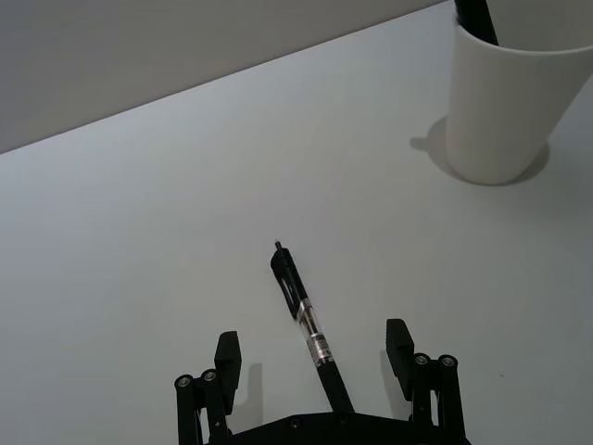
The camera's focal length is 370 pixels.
Can you tell how far the pen seen at (301, 305) is from the camera?
a. 23 centimeters
b. 11 centimeters

a.

Give me the depth of the spot at (228, 276).
a. 6 centimeters
b. 26 centimeters
c. 12 centimeters

b.

What's the distance from my viewpoint to the spot at (137, 216)?
a. 30 centimeters
b. 13 centimeters
c. 20 centimeters

a.

I want the depth gap: how far behind the spot at (327, 383) is the spot at (363, 169)?
a. 10 centimeters
b. 5 centimeters

a.

How far from the camera would you say the spot at (287, 358) is?
a. 22 centimeters
b. 12 centimeters

a.

Check whether the spot at (335, 411) lies at a greater depth than the spot at (296, 81).
a. No
b. Yes

a.

I'm wondering how far the spot at (228, 276) is from the pen seen at (301, 305).
a. 19 centimeters
b. 9 centimeters
c. 13 centimeters
d. 6 centimeters

d.

